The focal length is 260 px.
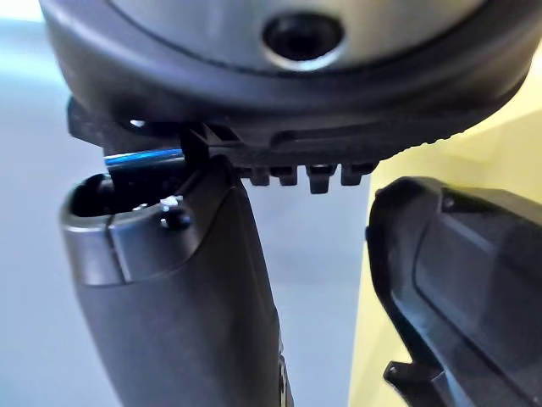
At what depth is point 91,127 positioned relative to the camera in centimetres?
6.8

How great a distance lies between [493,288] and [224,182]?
0.392 feet

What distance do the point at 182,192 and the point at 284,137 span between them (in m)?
0.030

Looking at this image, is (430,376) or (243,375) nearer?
(243,375)

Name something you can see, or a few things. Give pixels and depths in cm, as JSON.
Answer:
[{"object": "housing", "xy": [461, 288], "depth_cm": 11.9}]

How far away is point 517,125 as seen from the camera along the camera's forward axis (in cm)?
16.6

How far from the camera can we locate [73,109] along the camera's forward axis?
0.068 meters

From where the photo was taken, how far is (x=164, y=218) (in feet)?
0.153

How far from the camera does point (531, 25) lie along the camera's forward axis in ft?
0.145

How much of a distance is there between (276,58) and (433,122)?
0.041m

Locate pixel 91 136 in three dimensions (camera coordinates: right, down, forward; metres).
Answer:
(-0.051, -0.020, 0.071)

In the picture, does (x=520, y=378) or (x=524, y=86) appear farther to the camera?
(x=524, y=86)

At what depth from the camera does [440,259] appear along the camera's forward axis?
132 millimetres

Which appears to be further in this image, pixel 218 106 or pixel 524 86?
pixel 524 86

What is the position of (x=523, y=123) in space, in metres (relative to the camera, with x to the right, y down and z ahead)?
(0.159, -0.054, 0.161)

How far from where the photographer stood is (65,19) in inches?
1.64

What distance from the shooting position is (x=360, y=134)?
2.52 inches

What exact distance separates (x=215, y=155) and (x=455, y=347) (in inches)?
5.43
